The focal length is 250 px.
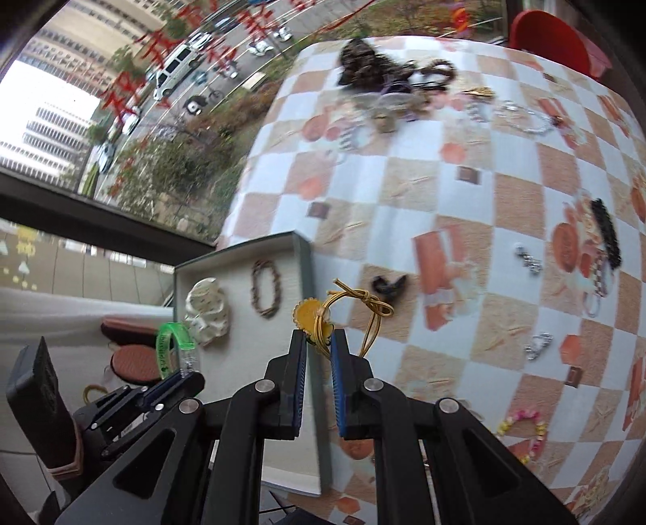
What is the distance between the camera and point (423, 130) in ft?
0.799

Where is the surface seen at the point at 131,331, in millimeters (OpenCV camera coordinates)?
(-497, 149, 518)

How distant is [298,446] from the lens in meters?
0.240

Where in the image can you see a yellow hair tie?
[319, 319]

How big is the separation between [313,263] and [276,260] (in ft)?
0.154

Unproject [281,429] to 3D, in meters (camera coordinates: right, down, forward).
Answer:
(-0.011, 0.046, 0.064)

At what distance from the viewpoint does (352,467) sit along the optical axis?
0.701 feet

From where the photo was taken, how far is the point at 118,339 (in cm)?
49.3

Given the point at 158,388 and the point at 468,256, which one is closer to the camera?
the point at 158,388

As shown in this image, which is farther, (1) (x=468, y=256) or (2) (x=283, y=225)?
(2) (x=283, y=225)

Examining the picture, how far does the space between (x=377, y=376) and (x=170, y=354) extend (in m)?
0.216

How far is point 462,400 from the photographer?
18.4 centimetres

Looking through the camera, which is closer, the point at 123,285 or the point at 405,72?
the point at 405,72

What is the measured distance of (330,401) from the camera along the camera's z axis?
0.240 metres

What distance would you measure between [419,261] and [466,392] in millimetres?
138

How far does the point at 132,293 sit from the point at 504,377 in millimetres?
3681

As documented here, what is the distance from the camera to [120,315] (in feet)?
1.819

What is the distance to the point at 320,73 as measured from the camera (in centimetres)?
32.9
